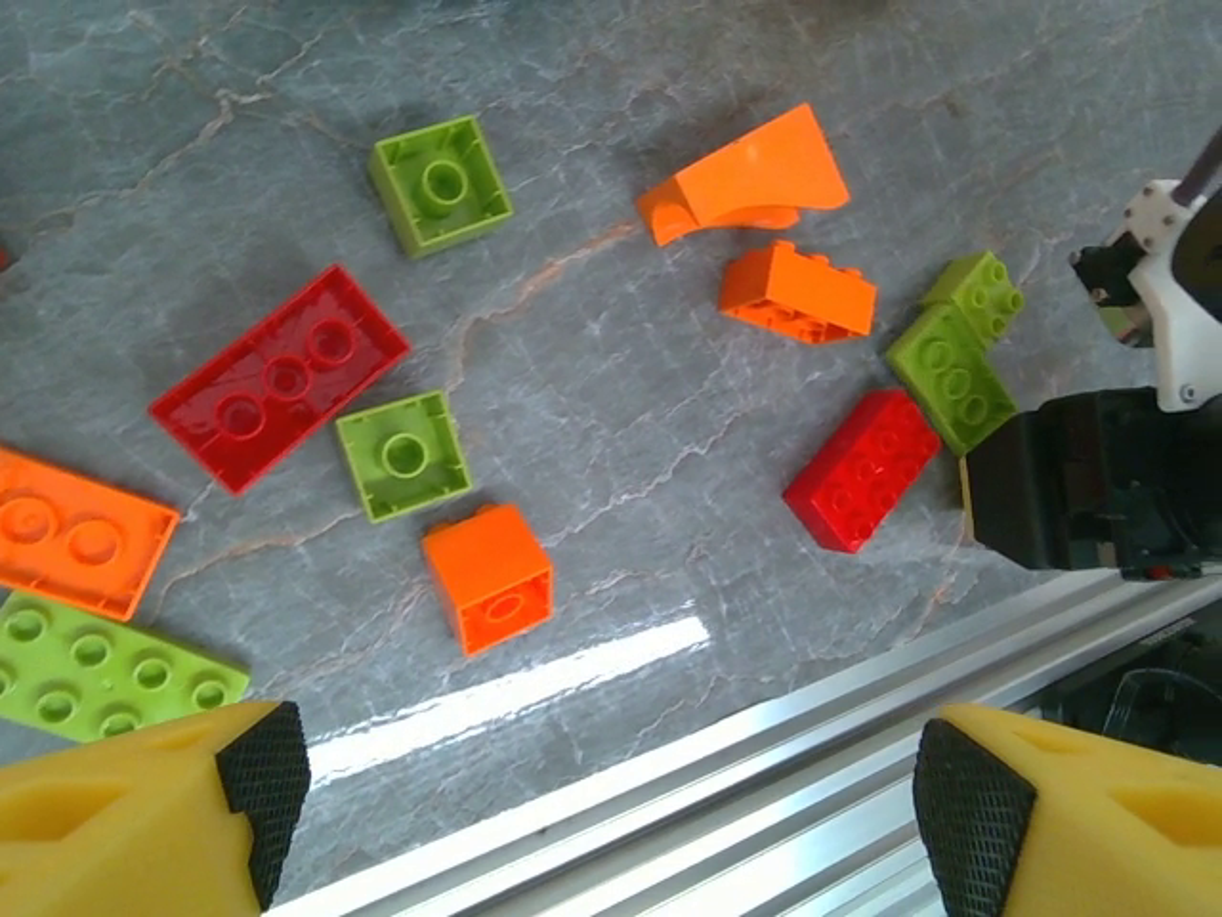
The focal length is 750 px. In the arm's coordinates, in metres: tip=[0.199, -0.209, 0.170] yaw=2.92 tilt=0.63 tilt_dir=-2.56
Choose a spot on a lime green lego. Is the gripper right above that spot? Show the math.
Lime green lego: pixel (440, 182)
Spot straight below the gripper: (389, 567)
Gap right in the image ≈ 0.014 m
Gap up in the image ≈ 0.118 m
Image right, in the arm's axes = (cos(yaw), sin(yaw)) = (cos(2.92), sin(2.92)) = (-0.976, 0.220)
Image up, in the arm's axes = (-sin(yaw), cos(yaw)) = (-0.220, -0.976)
Move = gap right * image right + gap up * image up = 0.014 * (-0.976, 0.220) + 0.118 * (-0.220, -0.976) = (-0.040, -0.112) m
Target = tip + move = (0.199, -0.209) + (-0.040, -0.112) = (0.159, -0.321) m
Distance to move = sqrt((-0.040)^2 + (-0.112)^2) = 0.119 m
Lined up (within 0.02 m)? 0.119 >= 0.02, so no
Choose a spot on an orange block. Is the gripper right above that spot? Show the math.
Orange block: pixel (489, 564)
Spot straight below the gripper: (389, 567)
Gap right in the image ≈ 0.026 m
Gap up in the image ≈ 0.002 m
Image right, in the arm's axes = (cos(yaw), sin(yaw)) = (cos(2.92), sin(2.92)) = (-0.976, 0.220)
Image up, in the arm's axes = (-sin(yaw), cos(yaw)) = (-0.220, -0.976)
Move = gap right * image right + gap up * image up = 0.026 * (-0.976, 0.220) + 0.002 * (-0.220, -0.976) = (-0.026, 0.004) m
Target = tip + move = (0.199, -0.209) + (-0.026, 0.004) = (0.173, -0.205) m
Distance to move = sqrt((-0.026)^2 + 0.004^2) = 0.026 m
Lined up (within 0.02 m)? 0.026 >= 0.02, so no
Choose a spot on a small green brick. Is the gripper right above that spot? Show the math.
Small green brick: pixel (940, 362)
Spot straight below the gripper: (389, 567)
Gap right in the image ≈ 0.228 m
Gap up in the image ≈ 0.071 m
Image right, in the arm's axes = (cos(yaw), sin(yaw)) = (cos(2.92), sin(2.92)) = (-0.976, 0.220)
Image up, in the arm's axes = (-sin(yaw), cos(yaw)) = (-0.220, -0.976)
Move = gap right * image right + gap up * image up = 0.228 * (-0.976, 0.220) + 0.071 * (-0.220, -0.976) = (-0.238, -0.019) m
Target = tip + move = (0.199, -0.209) + (-0.238, -0.019) = (-0.039, -0.228) m
Distance to move = sqrt((-0.238)^2 + (-0.019)^2) = 0.239 m
Lined up (within 0.02 m)? 0.239 >= 0.02, so no
